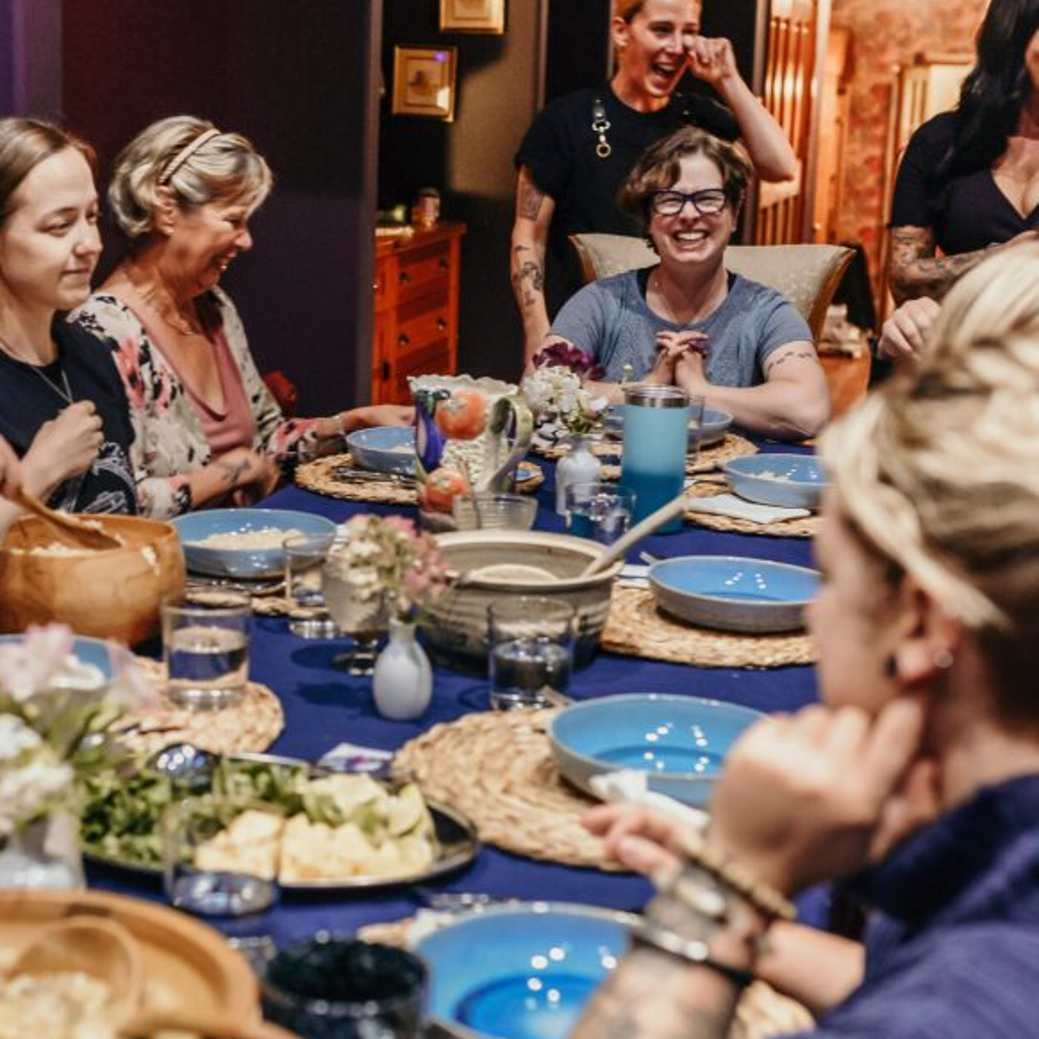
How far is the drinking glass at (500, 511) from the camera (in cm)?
245.1
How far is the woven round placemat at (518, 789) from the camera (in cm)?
162.0
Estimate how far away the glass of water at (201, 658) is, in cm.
181.2
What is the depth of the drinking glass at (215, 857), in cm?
132.6
